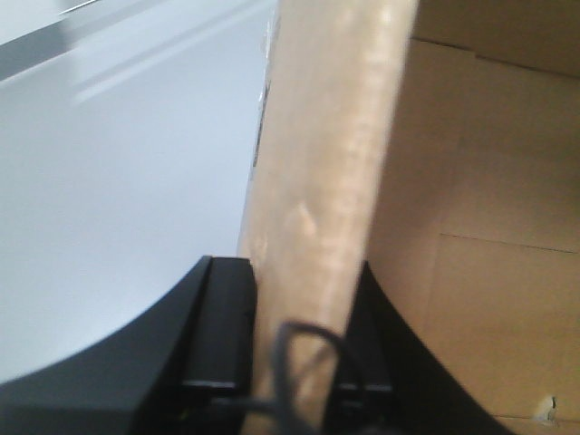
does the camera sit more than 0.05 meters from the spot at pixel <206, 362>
yes
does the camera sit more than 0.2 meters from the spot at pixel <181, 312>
no
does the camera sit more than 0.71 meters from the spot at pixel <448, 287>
no
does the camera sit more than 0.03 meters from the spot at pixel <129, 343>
yes
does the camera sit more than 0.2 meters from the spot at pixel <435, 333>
yes
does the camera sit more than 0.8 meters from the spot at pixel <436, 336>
no
